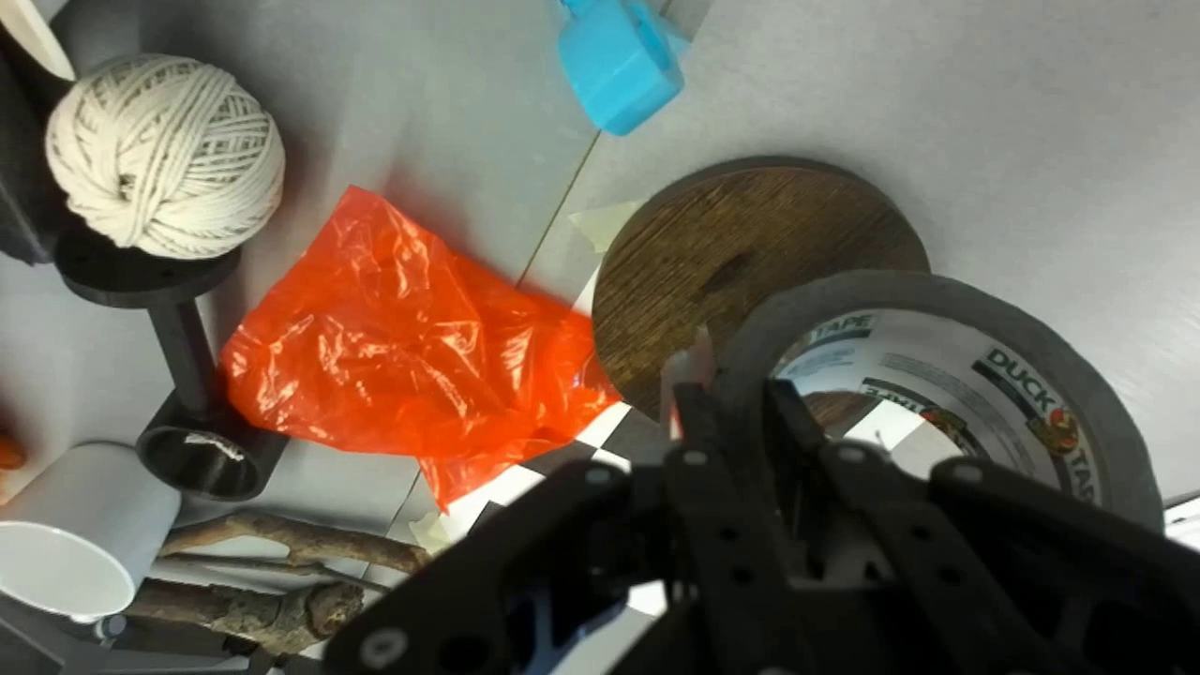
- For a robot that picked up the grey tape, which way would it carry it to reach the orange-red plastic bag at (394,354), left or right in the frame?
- left
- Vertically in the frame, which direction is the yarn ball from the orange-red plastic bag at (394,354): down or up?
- up
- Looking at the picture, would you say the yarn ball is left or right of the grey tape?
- left
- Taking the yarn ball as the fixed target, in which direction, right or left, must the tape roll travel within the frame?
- left
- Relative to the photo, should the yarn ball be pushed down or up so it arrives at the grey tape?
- down
